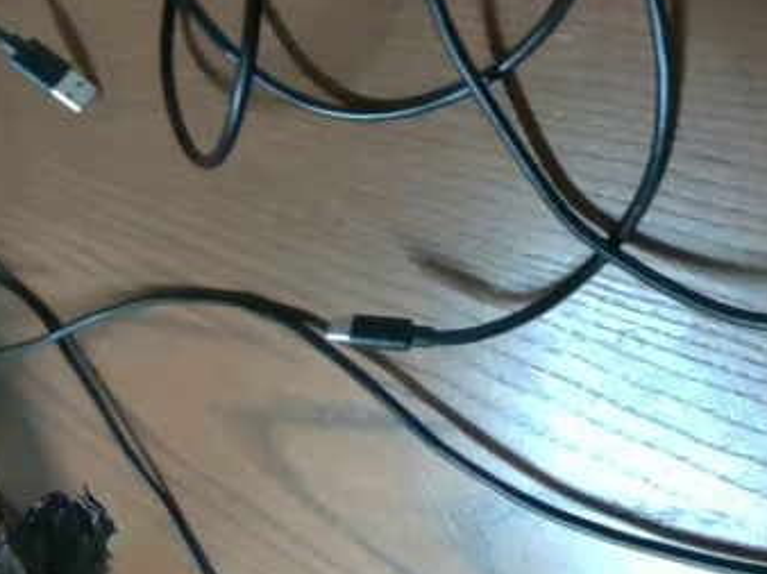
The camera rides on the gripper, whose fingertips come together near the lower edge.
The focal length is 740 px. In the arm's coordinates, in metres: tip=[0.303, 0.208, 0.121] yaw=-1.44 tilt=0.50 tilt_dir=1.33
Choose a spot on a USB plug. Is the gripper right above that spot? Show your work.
USB plug: at (37, 60)
Going straight down, the gripper lands at: (666, 314)
Offset right in the image ≈ -0.238 m
Offset up in the image ≈ 0.074 m
Image right, in the arm's axes = (cos(yaw), sin(yaw)) = (cos(-1.44), sin(-1.44)) = (0.130, -0.991)
Image up, in the arm's axes = (-sin(yaw), cos(yaw)) = (0.991, 0.130)
Move = offset right · image right + offset up · image up = -0.238 · (0.130, -0.991) + 0.074 · (0.991, 0.130) = (0.042, 0.245) m
Goal = tip + move = (0.303, 0.208) + (0.042, 0.245) = (0.345, 0.453) m
Distance to move = √(0.042² + 0.245²) = 0.249 m
Lined up (within 0.02 m)? 0.249 ≥ 0.02, so no
